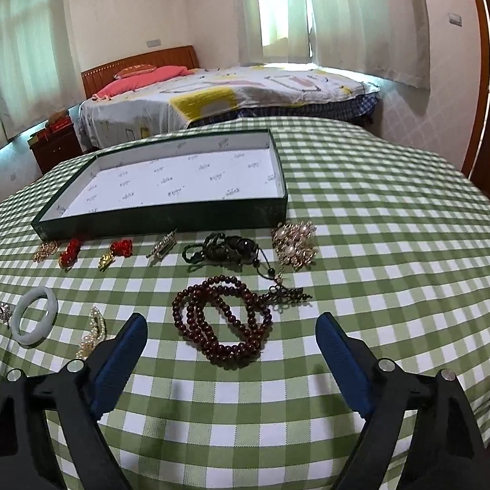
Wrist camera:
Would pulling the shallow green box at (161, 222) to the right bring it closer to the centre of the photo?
Yes
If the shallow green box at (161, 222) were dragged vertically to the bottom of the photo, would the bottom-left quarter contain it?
Yes
